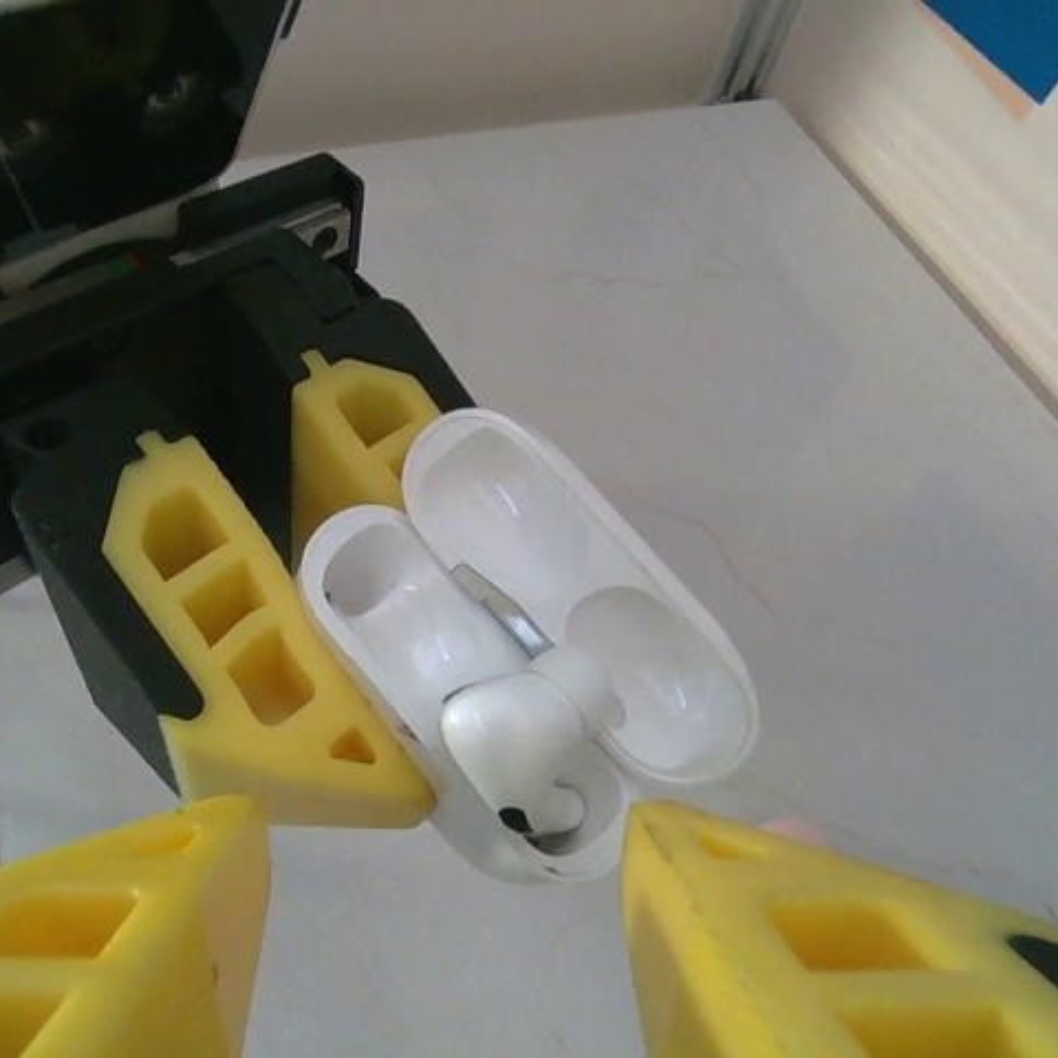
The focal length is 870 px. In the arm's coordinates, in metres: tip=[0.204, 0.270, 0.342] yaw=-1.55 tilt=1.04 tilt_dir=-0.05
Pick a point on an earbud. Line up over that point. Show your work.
Earbud: pixel (516, 739)
Spot straight below the gripper: (350, 1016)
Offset right in the image ≈ 0.008 m
Offset up in the image ≈ 0.012 m
Image right, in the arm's axes = (cos(yaw), sin(yaw)) = (cos(-1.55), sin(-1.55)) = (0.021, -1.000)
Image up, in the arm's axes = (-sin(yaw), cos(yaw)) = (1.000, 0.021)
Move = offset right * image right + offset up * image up = 0.008 * (0.021, -1.000) + 0.012 * (1.000, 0.021) = (0.012, -0.008) m
Target = tip + move = (0.204, 0.270) + (0.012, -0.008) = (0.216, 0.262) m
Length of the move = sqrt(0.012^2 + (-0.008)^2) = 0.014 m
Lined up before moving (within 0.02 m)? 0.014 < 0.02, so yes
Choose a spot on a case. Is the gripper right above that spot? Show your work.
Case: pixel (397, 607)
Spot straight below the gripper: (350, 1016)
Offset right in the image ≈ -0.005 m, ignoring height (the point only appears right of the landing spot because of the viewpoint)
Offset up in the image ≈ 0.031 m
Image right, in the arm's axes = (cos(yaw), sin(yaw)) = (cos(-1.55), sin(-1.55)) = (0.021, -1.000)
Image up, in the arm's axes = (-sin(yaw), cos(yaw)) = (1.000, 0.021)
Move = offset right * image right + offset up * image up = -0.005 * (0.021, -1.000) + 0.031 * (1.000, 0.021) = (0.031, 0.006) m
Target = tip + move = (0.204, 0.270) + (0.031, 0.006) = (0.235, 0.276) m
Length of the move = sqrt(0.031^2 + 0.006^2) = 0.032 m
Lined up (within 0.02 m)? 0.032 >= 0.02, so no
